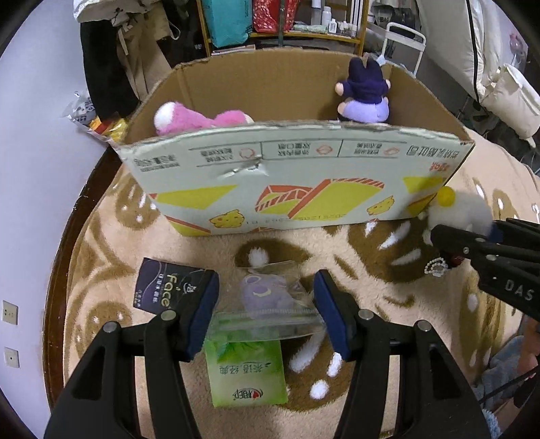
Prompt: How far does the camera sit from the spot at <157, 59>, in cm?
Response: 57.1

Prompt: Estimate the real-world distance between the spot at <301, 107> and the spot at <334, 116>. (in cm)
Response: 4.5

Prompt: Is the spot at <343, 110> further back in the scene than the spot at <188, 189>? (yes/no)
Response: Yes.

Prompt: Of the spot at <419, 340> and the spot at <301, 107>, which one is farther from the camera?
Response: spot at <301, 107>

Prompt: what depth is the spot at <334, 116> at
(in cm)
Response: 22.7

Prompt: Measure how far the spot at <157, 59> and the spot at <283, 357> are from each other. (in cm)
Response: 98.7

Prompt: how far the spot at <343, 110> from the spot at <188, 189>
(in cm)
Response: 17.4

